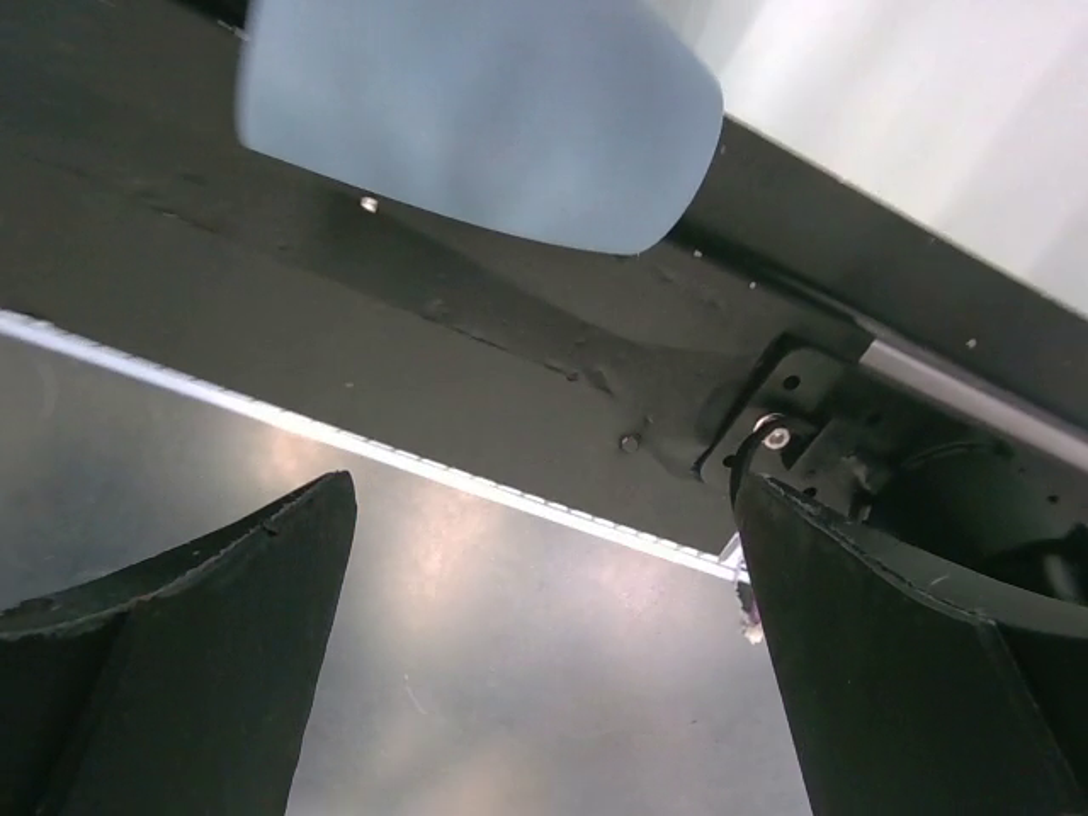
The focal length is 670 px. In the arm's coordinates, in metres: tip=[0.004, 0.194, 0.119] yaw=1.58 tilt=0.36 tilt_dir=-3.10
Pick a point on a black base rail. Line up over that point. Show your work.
Black base rail: pixel (510, 323)
Going straight down, the gripper lands at: (552, 314)
Error right in the image ≈ -0.014 m
Error up in the image ≈ -0.003 m
Image right, in the arm's axes = (cos(yaw), sin(yaw)) = (cos(1.58), sin(1.58)) = (-0.009, 1.000)
Image up, in the arm's axes = (-sin(yaw), cos(yaw)) = (-1.000, -0.009)
Move = error right × image right + error up × image up = -0.014 × (-0.009, 1.000) + (-0.003) × (-1.000, -0.009) = (0.003, -0.014) m
New position = tip + move = (0.004, 0.194) + (0.003, -0.014) = (0.007, 0.180) m
Length of the move = √(0.003² + (-0.014)²) = 0.014 m
Lined up before the move (within 0.02 m)? 0.014 < 0.02, so yes
